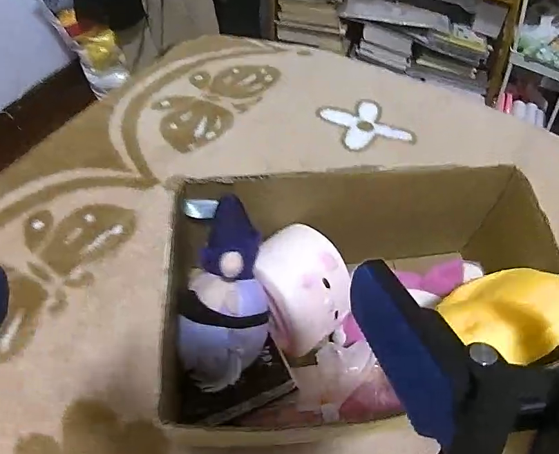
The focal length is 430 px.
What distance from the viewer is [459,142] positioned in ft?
1.544

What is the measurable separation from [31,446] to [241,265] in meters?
0.196

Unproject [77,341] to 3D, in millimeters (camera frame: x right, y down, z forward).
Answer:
(-145, 92, 287)

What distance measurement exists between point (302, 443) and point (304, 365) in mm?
58

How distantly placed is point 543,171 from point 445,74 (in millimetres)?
770

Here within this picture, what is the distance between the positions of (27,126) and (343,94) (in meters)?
1.056

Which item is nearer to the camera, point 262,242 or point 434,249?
point 262,242

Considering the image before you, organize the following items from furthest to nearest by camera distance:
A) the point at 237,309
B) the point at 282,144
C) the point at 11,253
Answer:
1. the point at 282,144
2. the point at 11,253
3. the point at 237,309

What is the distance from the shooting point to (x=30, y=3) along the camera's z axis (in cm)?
93.0

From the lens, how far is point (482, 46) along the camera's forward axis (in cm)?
101.3

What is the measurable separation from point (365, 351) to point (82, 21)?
3.636 ft

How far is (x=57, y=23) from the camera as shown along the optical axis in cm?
94.8

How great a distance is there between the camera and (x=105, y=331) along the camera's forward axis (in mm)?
297

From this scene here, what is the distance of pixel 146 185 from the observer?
0.403m

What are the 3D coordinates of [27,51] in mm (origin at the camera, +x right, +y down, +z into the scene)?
(-724, -500, 1009)

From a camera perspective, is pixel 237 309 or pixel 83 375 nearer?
pixel 237 309

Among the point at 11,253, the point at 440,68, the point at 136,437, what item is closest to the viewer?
the point at 136,437

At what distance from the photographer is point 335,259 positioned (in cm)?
26.9

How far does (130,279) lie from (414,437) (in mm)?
253

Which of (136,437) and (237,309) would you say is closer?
(237,309)

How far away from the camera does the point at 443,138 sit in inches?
18.51

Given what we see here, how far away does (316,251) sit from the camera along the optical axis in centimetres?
26.7

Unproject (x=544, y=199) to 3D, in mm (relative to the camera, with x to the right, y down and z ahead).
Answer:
(309, -14, 424)
